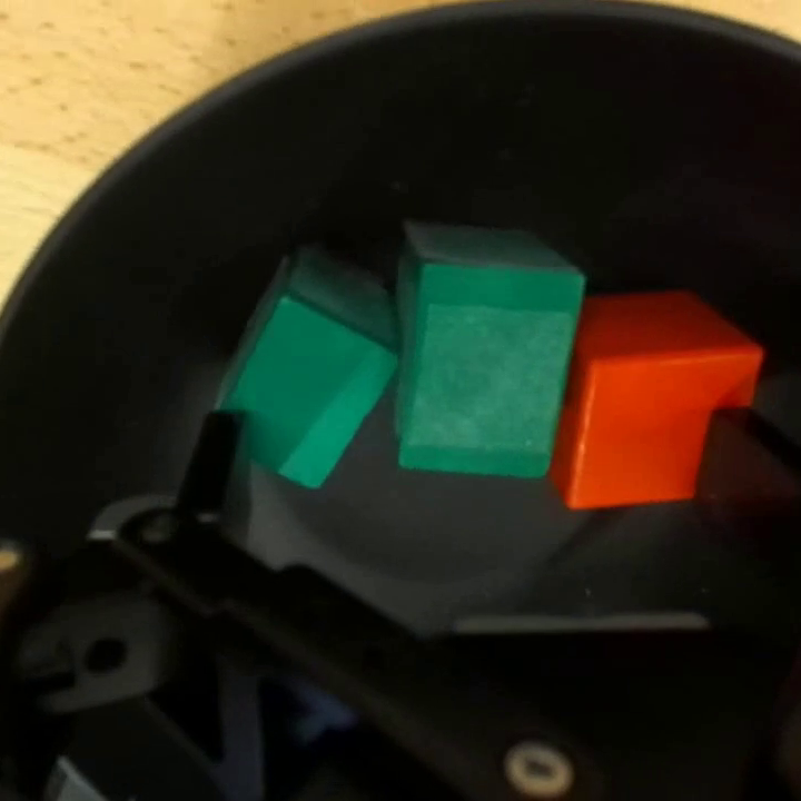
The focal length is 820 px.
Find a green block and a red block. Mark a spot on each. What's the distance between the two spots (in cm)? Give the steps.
Green block: pixel (312, 379), depth ≈ 14.6 cm
Red block: pixel (645, 416), depth ≈ 15.2 cm
Difference across the image ≈ 6.2 cm
Depth difference = 15.2 - 14.6 = 0.6 cm
Straight-line distance = √(difference across the image² + depth difference²) = √(6.2² + 0.6²) = 6.2 cm
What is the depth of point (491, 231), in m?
0.160
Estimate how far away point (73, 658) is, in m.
0.106
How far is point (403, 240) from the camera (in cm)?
16.3
